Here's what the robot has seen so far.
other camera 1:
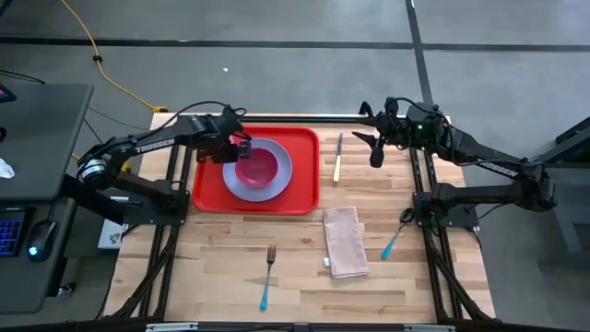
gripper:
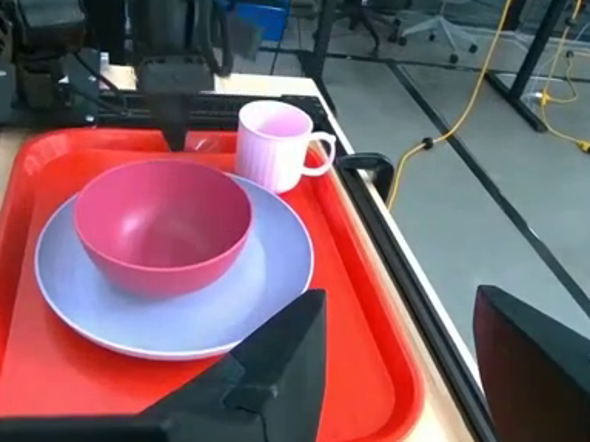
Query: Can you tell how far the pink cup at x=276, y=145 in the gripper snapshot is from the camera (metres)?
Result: 0.59 m
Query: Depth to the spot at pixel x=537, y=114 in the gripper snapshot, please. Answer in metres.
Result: 3.53 m
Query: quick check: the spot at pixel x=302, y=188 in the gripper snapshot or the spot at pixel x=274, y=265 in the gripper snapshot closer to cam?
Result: the spot at pixel x=274, y=265 in the gripper snapshot
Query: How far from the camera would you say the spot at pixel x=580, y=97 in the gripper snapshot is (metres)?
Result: 4.01 m
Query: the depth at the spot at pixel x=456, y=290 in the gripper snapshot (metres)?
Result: 1.99 m
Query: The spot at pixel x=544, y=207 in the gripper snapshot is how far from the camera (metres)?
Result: 2.60 m
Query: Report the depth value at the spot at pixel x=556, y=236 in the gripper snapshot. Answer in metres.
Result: 2.41 m
